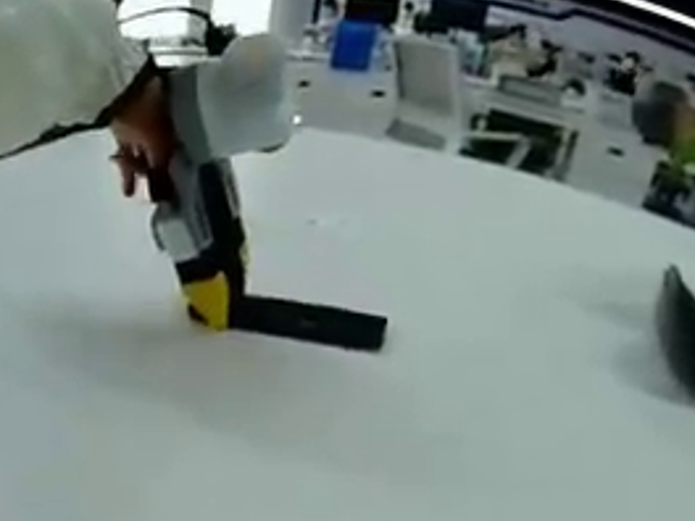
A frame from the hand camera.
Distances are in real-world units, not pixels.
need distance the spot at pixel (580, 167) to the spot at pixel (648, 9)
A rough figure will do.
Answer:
about 349 cm
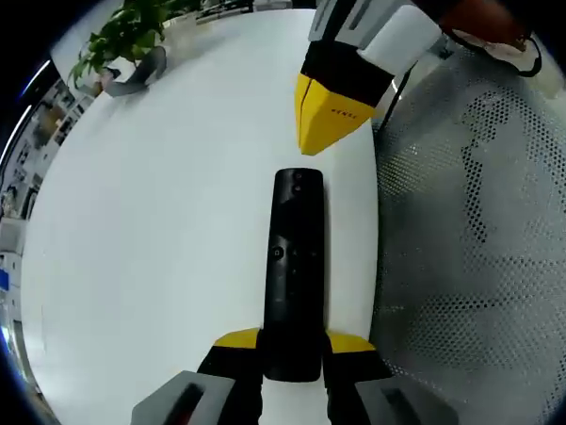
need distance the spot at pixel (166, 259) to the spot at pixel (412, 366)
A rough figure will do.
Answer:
about 23 cm
